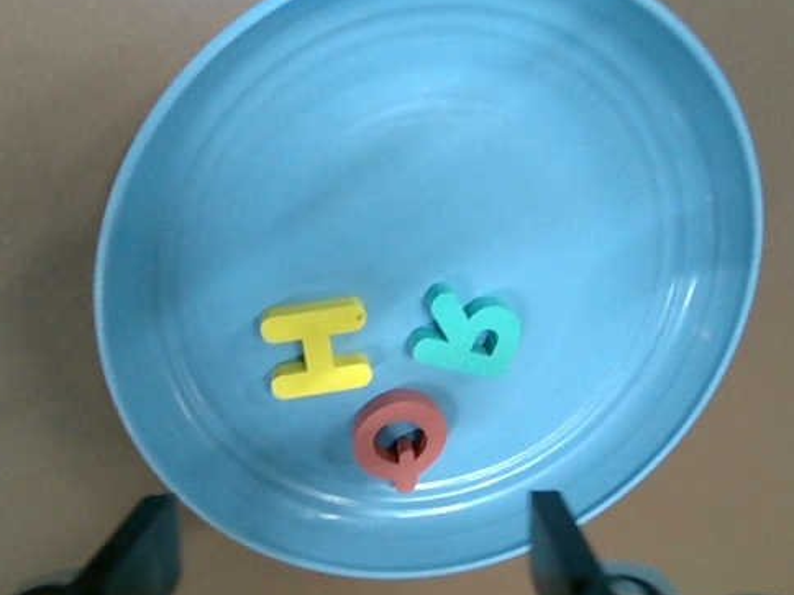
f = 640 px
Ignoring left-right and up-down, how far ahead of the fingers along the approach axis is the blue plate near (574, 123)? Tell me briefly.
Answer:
Around 3.8 cm forward.
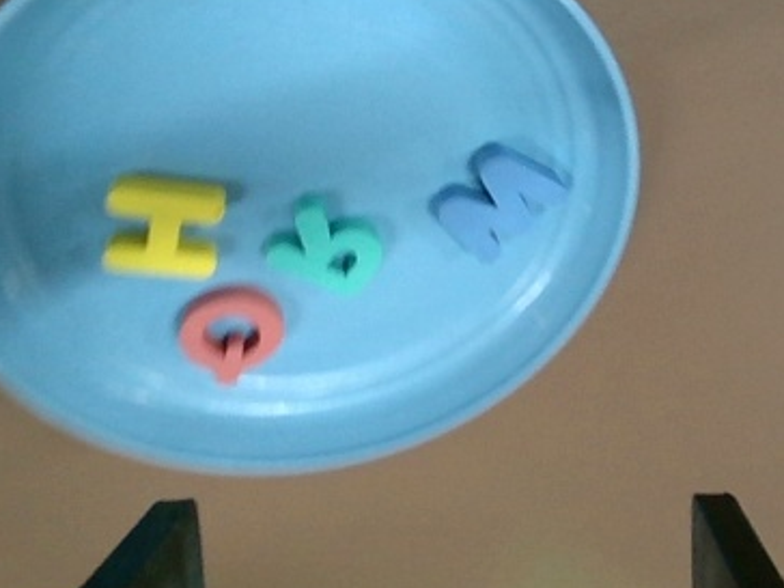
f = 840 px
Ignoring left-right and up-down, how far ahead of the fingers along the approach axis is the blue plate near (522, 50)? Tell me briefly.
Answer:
Around 9.1 cm forward.
